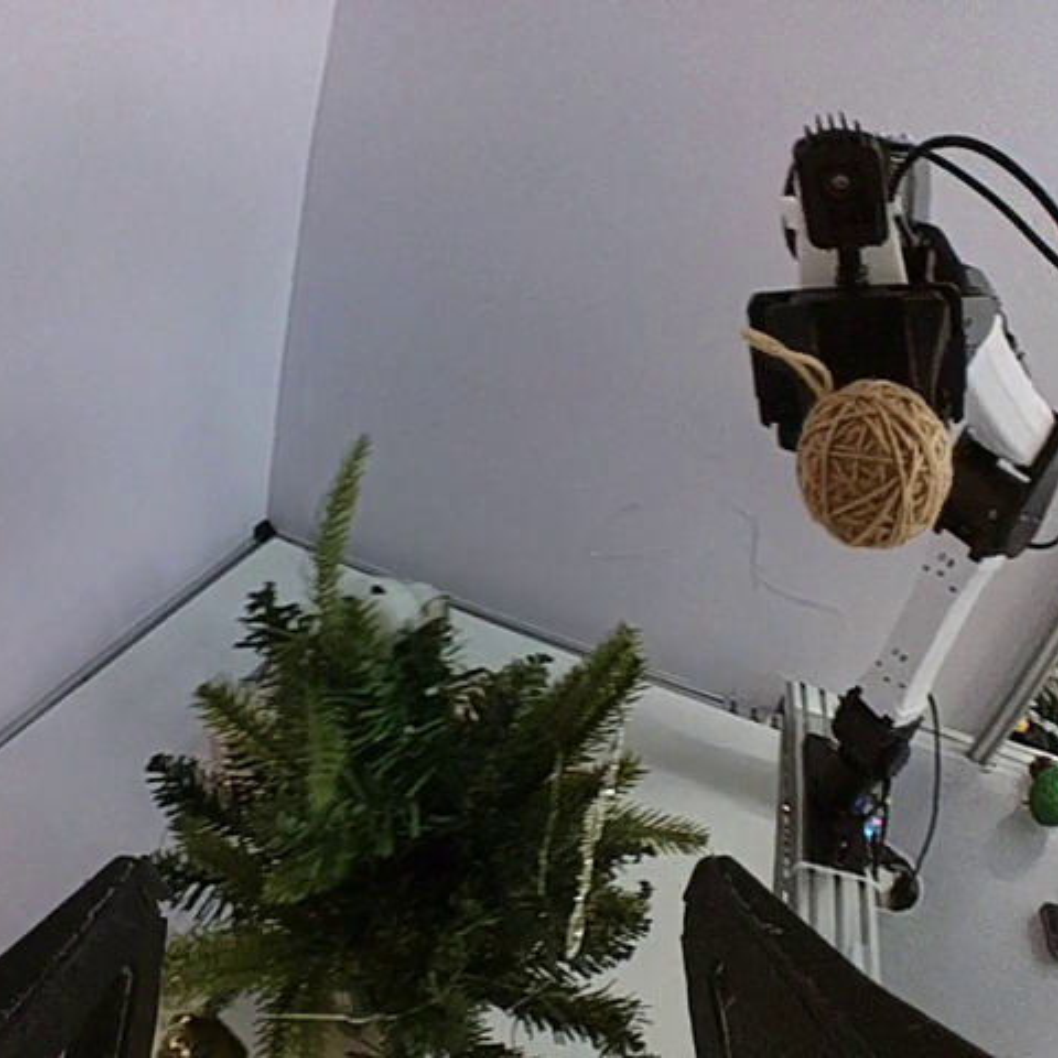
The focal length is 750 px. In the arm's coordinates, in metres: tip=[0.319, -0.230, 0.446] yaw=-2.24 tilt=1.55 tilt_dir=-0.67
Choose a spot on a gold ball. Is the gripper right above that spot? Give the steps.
Gold ball: pixel (873, 446)
Spot straight below the gripper: below the image
Offset right in the image ≈ 0.139 m
Offset up in the image ≈ 0.142 m
Image right, in the arm's axes = (cos(yaw), sin(yaw)) = (cos(-2.24), sin(-2.24)) = (-0.620, -0.784)
Image up, in the arm's axes = (-sin(yaw), cos(yaw)) = (0.784, -0.620)
Move = offset right × image right + offset up × image up = 0.139 × (-0.620, -0.784) + 0.142 × (0.784, -0.620) = (0.025, -0.197) m
Goal = tip + move = (0.319, -0.230) + (0.025, -0.197) = (0.344, -0.427) m
Distance to move = √(0.025² + (-0.197)²) = 0.199 m
Lined up (within 0.02 m)? 0.199 ≥ 0.02, so no
